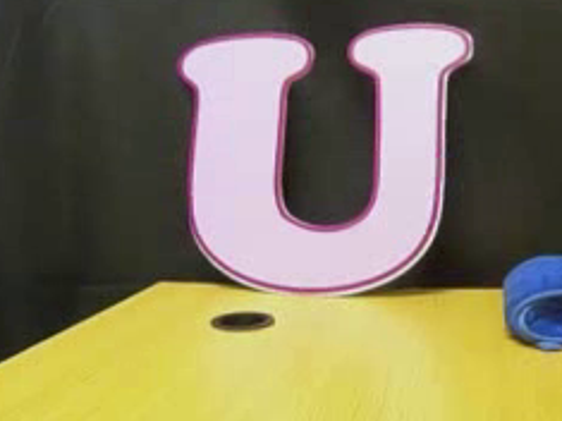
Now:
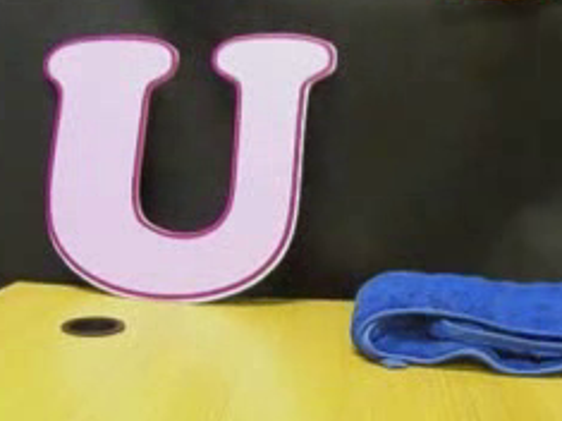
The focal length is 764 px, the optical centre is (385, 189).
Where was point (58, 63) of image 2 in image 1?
[193, 64]
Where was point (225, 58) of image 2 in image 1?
[361, 51]
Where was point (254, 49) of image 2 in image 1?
[390, 40]
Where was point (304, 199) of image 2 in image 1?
[449, 187]
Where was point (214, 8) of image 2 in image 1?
[346, 2]
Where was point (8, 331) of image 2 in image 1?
[157, 329]
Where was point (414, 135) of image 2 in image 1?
[558, 119]
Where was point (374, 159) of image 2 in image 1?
[515, 144]
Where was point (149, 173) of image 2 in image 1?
[291, 168]
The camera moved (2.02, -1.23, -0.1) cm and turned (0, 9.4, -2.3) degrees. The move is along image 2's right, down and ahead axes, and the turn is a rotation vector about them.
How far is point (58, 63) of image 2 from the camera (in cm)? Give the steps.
Match in image 1: (193, 64)
Lens distortion: too large to triangulate
Estimated depth: about 73.4 cm
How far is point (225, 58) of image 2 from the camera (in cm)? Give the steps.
Match in image 1: (361, 51)
Lens distortion: too large to triangulate
Estimated depth: about 74.0 cm
